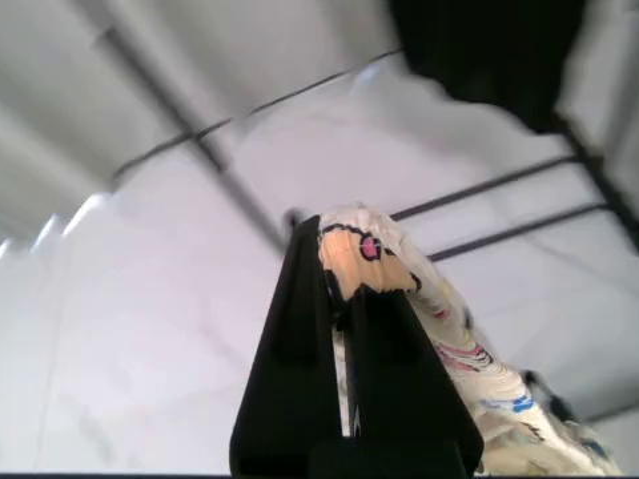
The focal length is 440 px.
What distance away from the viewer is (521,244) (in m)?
1.010

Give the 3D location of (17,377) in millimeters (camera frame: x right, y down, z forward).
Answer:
(-926, 424, 1268)

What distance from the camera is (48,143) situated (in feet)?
4.291

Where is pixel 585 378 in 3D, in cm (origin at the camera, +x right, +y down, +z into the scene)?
(50.0, 26.3, 85.0)

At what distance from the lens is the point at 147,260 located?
134.1cm

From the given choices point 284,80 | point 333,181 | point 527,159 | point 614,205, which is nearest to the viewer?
point 614,205

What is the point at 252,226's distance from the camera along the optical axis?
1.277 m

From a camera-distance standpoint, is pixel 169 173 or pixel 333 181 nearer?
pixel 333 181

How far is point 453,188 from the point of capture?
1.134 m

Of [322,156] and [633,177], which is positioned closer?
[633,177]

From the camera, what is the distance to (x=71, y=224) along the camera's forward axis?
1.521m

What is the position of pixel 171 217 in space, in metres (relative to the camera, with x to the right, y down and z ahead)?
(-0.485, -0.072, 1.395)

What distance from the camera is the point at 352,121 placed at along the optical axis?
1356 mm

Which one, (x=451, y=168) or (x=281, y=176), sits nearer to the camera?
(x=451, y=168)

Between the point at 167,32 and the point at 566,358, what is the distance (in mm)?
1251

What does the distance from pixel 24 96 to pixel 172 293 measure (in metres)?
0.743

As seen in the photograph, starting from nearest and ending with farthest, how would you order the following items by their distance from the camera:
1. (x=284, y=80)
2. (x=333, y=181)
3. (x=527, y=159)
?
(x=527, y=159) → (x=333, y=181) → (x=284, y=80)

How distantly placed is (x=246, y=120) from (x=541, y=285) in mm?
1019

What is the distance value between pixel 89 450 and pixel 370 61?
141.1 cm

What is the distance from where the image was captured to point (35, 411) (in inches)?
46.74

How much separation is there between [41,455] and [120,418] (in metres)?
0.252

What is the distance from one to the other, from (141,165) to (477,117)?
1.139m

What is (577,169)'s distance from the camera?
1053mm
